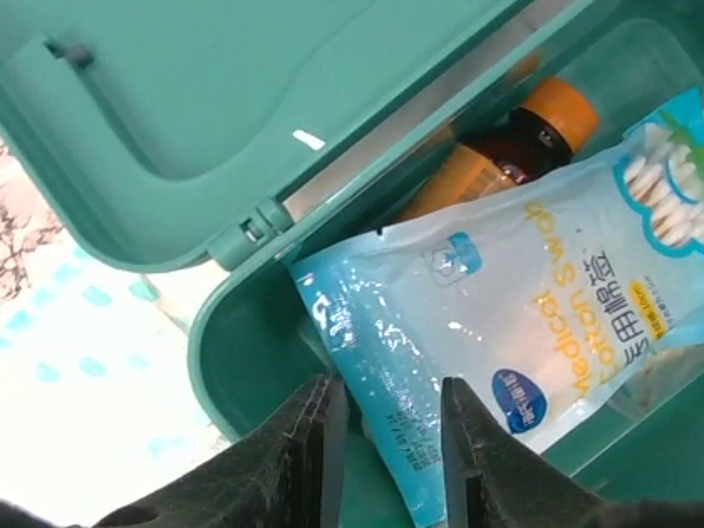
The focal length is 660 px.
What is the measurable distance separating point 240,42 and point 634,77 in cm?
16.7

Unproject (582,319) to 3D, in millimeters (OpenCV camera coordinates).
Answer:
(76, 18, 210)

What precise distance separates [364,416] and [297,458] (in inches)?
4.51

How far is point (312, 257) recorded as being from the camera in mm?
206

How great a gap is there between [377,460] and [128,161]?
0.387 ft

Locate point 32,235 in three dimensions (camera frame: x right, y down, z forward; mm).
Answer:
(-131, -11, 284)

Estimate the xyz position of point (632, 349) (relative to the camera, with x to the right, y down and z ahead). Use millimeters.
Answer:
(95, 29, 213)

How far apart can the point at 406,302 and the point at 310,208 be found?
0.055 metres

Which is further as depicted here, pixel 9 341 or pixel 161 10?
pixel 9 341

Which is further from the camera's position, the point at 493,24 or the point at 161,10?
the point at 161,10

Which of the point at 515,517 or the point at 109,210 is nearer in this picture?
the point at 515,517

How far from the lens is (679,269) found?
224 mm

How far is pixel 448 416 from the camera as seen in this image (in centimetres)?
11.8

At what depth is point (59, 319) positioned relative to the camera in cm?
28.4

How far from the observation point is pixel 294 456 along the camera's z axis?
0.097 meters

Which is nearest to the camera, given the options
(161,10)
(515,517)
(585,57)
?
(515,517)

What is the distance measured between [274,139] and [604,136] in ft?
0.517

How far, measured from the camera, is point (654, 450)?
0.839ft

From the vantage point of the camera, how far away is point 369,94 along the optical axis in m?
0.162

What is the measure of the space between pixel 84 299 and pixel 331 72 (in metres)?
0.167

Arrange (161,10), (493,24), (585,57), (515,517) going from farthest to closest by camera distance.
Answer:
(585,57), (161,10), (493,24), (515,517)

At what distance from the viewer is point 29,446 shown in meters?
0.287

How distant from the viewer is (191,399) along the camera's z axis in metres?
0.283
